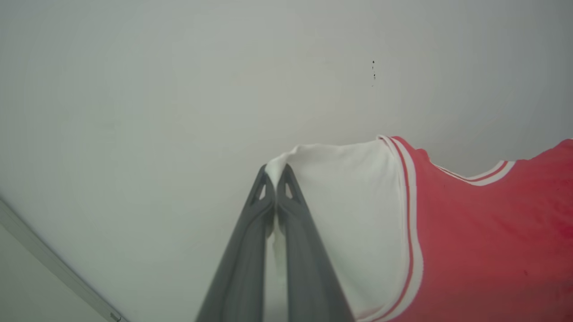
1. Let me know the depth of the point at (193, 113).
About 32.5 centimeters
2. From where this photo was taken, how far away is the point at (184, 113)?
About 32.4 centimeters
